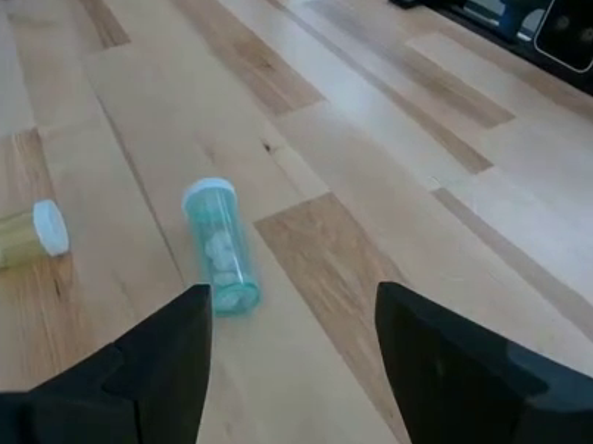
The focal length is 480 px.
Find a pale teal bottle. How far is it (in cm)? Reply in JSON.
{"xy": [211, 202], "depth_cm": 22.3}
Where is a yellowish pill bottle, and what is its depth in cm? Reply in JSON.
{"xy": [2, 244], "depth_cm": 22.7}
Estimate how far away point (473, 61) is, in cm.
33.3
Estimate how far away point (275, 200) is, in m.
0.250
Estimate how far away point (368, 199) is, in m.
0.247
